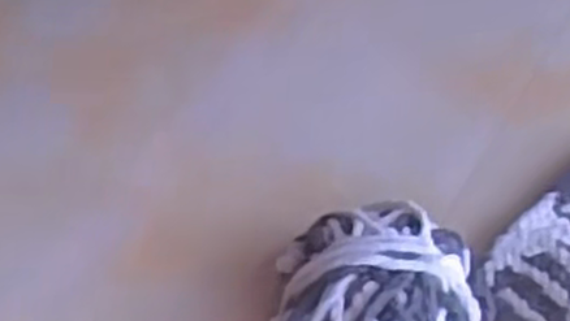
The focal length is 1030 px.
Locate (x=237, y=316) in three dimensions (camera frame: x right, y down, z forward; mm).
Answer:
(-33, 108, 711)

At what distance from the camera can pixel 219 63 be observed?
2.752ft

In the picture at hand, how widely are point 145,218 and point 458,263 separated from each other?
0.240m

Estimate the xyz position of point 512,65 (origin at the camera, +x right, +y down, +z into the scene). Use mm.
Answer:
(180, -75, 825)

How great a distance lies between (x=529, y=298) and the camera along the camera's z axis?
2.326 ft

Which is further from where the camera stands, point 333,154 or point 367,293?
point 333,154

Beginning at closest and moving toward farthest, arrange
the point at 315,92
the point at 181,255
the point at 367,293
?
the point at 367,293, the point at 181,255, the point at 315,92

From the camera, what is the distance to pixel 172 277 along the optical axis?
2.412 ft

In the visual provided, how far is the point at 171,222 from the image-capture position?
2.509ft

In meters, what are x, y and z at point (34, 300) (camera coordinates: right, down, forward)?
(-0.176, 0.099, 0.715)

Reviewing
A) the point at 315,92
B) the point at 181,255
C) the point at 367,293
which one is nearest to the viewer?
the point at 367,293

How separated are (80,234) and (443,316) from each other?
280 millimetres

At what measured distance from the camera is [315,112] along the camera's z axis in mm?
813

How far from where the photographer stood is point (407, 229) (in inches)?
26.14

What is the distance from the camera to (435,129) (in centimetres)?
79.9

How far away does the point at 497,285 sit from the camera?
2.352ft

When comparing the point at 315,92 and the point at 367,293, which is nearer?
the point at 367,293

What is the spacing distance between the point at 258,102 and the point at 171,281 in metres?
0.170

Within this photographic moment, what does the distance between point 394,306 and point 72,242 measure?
0.256 metres

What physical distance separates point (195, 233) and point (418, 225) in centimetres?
17.6

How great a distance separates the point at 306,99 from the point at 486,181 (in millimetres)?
153

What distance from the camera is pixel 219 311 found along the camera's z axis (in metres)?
0.715
